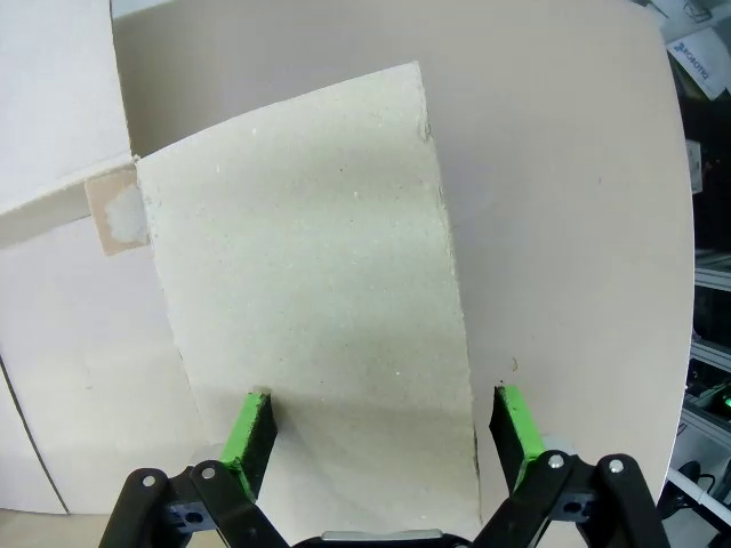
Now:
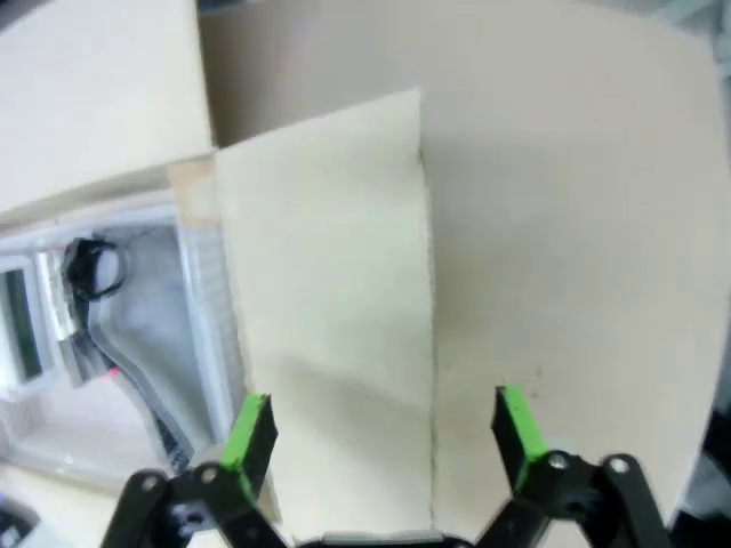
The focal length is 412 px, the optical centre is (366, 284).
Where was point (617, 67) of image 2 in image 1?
[559, 40]
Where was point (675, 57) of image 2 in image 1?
[616, 26]
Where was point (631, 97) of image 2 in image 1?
[576, 69]
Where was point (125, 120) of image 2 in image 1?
[28, 139]
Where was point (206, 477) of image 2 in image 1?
on the gripper
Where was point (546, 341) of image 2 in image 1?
[518, 333]
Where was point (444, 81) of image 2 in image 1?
[380, 67]
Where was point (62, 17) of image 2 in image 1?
out of view
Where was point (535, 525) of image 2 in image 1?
on the gripper
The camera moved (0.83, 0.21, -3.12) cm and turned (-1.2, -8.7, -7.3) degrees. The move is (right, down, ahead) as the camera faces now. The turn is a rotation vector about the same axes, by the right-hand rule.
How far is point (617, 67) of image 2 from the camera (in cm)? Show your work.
Match in image 1: (559, 40)
Lens distortion: too large to triangulate
Depth ≈ 26.1 cm
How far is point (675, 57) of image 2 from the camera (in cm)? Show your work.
Match in image 1: (616, 26)
Lens distortion: too large to triangulate
Depth ≈ 25.4 cm
